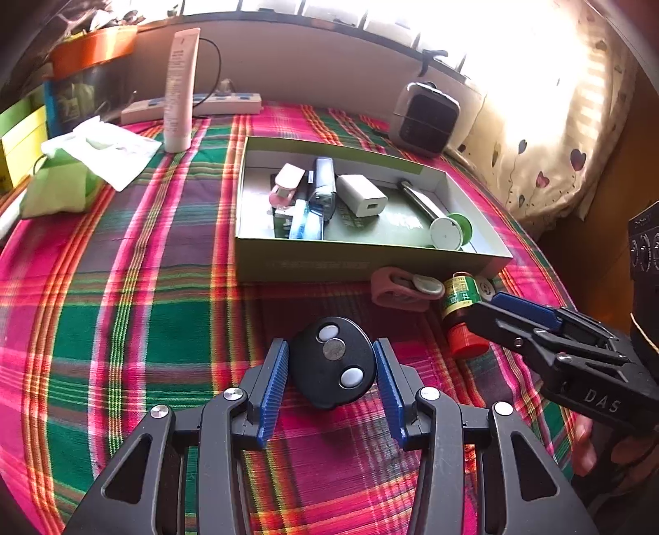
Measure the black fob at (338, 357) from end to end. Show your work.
True span ≈ 4.1 cm
Endpoints: (297, 389), (367, 337)
Span in pixels = √((367 − 297)² + (389 − 337)²) = 87 px
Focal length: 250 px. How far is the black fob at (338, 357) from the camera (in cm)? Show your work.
Distance from the camera = focal length × true span / span in pixels = 250 × 4.1 / 87 = 11.8 cm
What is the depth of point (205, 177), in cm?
20.3
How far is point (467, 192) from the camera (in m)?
0.37
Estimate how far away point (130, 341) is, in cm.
10.4
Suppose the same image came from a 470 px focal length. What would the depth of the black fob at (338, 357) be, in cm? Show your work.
Distance from the camera = focal length × true span / span in pixels = 470 × 4.1 / 87 = 22.1 cm
